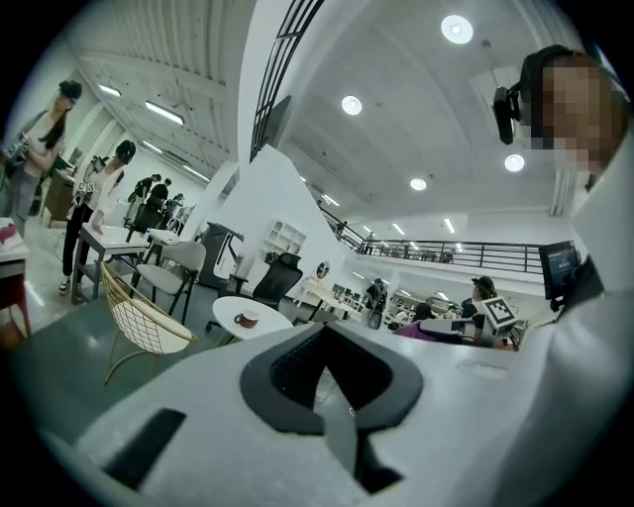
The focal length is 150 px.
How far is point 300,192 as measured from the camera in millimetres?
4316

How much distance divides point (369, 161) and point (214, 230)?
6.076 metres

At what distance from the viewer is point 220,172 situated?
8.263 feet

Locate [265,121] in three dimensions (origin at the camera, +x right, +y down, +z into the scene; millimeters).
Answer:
(-1444, -3254, 2923)

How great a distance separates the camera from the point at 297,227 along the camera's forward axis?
14.045 feet

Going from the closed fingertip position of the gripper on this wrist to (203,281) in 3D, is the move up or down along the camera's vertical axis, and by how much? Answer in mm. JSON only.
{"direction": "down", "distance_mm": 478}

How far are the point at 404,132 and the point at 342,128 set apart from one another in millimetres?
2252

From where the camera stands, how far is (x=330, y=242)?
491.8cm

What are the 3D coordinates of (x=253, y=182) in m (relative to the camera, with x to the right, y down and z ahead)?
(-1.910, -1.855, 3.641)

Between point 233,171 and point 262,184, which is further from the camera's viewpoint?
point 262,184

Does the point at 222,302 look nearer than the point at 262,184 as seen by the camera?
Yes

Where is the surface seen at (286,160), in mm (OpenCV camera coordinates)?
(-1116, -2733, 4076)

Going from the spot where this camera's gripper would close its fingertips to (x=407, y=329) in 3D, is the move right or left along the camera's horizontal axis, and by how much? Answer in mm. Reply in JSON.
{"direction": "right", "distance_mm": 147}

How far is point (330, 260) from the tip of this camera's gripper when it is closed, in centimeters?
486.2

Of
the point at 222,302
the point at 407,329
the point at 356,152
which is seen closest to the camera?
the point at 407,329

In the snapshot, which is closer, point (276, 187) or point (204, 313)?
point (204, 313)

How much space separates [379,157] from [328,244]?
401.5cm

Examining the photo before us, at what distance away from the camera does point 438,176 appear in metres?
4.402

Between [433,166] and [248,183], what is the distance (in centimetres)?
604.6

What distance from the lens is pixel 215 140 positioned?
2.481 meters

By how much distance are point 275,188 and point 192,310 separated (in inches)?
139.43

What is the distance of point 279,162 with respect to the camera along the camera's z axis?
397.6 centimetres

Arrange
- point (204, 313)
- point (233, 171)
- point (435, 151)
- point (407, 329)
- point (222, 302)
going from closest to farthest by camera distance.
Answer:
1. point (407, 329)
2. point (222, 302)
3. point (204, 313)
4. point (233, 171)
5. point (435, 151)

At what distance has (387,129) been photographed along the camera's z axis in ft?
12.769

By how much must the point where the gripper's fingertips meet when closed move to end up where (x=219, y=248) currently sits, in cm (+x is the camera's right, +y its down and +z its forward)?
(-180.0, -10.5, 217.0)

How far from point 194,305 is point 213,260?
2.919ft

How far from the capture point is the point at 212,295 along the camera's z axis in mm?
2119
